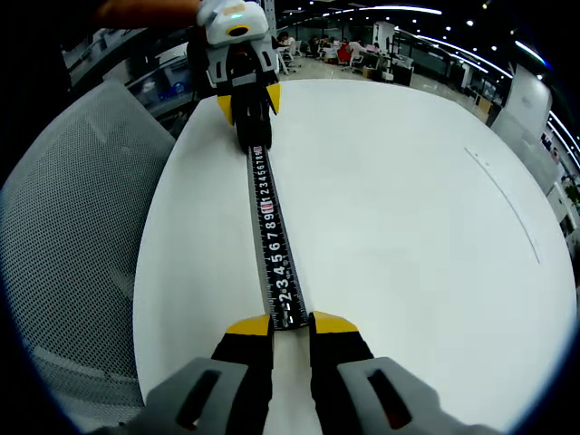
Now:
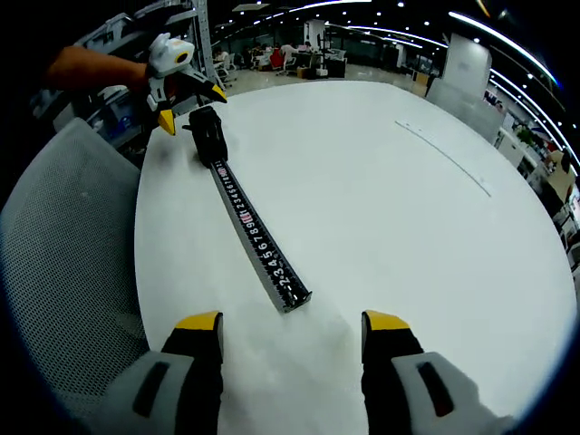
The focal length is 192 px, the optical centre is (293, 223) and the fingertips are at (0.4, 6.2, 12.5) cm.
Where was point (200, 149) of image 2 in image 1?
[239, 128]
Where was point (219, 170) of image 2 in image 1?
[255, 151]
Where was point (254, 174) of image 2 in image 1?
[294, 163]
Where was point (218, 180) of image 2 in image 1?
[250, 160]
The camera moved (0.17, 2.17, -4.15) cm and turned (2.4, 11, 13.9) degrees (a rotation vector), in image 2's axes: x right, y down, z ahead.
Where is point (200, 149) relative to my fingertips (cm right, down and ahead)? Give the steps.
Match in image 1: (239, 128)
Lens distortion: too large to triangulate
Depth by eye ≈ 25.7 cm
Right of the camera ≈ -14.3 cm
Down from the camera ≈ -11.5 cm
From the fingertips = (right, down, depth) - fingertips = (-14.3, -11.5, 25.7) - (0.4, 6.2, 12.5) = (-14.7, -17.7, 13.2) cm
Is that point where the fingertips would close? no
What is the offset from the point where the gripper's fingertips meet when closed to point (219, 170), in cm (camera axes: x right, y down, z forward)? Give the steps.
Match in image 1: (255, 151)
Lens distortion: too large to triangulate
Depth by eye ≈ 24.8 cm
Right of the camera ≈ -10.3 cm
Down from the camera ≈ -7.4 cm
From the fingertips = (right, down, depth) - fingertips = (-10.3, -7.4, 24.8) - (0.4, 6.2, 12.5) = (-10.7, -13.6, 12.3) cm
Is that point where the fingertips would close? no
